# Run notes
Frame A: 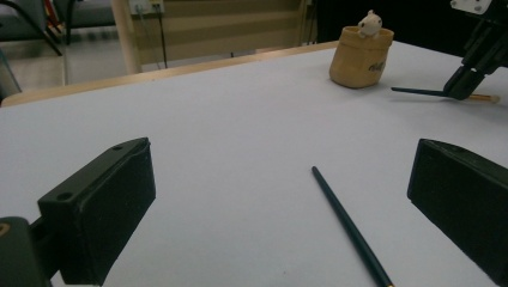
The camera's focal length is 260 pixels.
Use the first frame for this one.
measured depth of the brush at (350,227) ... 17.8 cm
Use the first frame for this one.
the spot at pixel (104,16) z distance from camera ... 300.8 cm
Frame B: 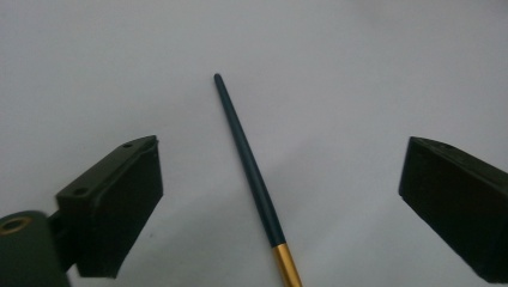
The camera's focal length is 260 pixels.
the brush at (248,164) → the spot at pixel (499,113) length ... 20.2 cm
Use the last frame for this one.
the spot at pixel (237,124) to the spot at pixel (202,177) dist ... 3.6 cm
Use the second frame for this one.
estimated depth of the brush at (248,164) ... 13.8 cm
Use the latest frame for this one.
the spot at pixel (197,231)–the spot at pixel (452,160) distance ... 10.4 cm
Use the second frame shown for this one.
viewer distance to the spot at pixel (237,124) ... 15.0 cm
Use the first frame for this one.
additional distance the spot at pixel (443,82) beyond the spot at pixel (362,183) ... 19.9 cm
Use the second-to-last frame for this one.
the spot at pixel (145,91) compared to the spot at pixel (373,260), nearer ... the spot at pixel (373,260)
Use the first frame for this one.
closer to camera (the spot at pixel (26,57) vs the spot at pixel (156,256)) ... the spot at pixel (156,256)
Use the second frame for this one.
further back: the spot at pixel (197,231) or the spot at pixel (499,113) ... the spot at pixel (499,113)
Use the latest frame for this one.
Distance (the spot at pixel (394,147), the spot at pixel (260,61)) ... 10.7 cm
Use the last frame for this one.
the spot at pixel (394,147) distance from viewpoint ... 16.5 cm
